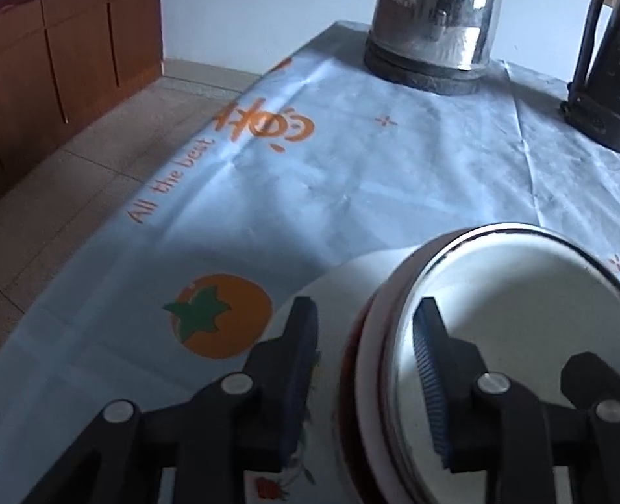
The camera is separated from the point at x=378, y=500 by 7.6 cm.
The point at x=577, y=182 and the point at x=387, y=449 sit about 35.6 cm from each other.
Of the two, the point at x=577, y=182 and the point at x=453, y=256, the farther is the point at x=577, y=182.
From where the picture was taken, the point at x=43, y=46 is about 127.3 cm away.
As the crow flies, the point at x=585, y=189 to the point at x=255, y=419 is 37.3 cm.
